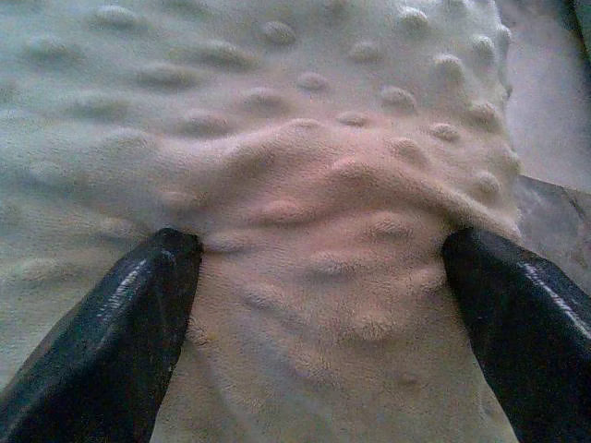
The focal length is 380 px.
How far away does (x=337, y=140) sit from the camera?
0.099m

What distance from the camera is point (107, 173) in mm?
89

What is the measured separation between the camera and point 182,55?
0.106 m

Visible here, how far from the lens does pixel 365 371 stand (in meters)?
0.088

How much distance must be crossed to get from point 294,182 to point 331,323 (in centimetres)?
3.5

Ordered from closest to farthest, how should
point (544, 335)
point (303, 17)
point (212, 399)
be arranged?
point (544, 335) → point (212, 399) → point (303, 17)

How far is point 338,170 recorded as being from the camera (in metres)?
0.094

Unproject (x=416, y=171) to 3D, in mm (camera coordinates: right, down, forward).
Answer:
(31, -12, 99)

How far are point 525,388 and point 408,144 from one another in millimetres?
62

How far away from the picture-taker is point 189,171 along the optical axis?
3.59 inches

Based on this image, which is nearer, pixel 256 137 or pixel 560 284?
pixel 560 284

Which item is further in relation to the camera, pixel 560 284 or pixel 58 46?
pixel 58 46

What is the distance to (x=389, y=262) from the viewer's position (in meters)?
0.093

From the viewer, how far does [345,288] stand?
0.090m

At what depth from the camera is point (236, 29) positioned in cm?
11.1

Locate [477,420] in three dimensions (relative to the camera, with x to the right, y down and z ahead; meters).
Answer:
(0.045, 0.051, 0.094)

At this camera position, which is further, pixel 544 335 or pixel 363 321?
pixel 363 321

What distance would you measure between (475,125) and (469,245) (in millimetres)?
50

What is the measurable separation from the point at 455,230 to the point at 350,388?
0.157ft

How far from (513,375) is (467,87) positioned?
0.090 m

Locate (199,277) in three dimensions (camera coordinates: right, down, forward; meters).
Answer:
(-0.024, 0.015, 0.093)

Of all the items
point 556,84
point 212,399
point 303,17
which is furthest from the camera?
point 556,84

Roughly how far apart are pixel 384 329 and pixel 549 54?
3.213ft
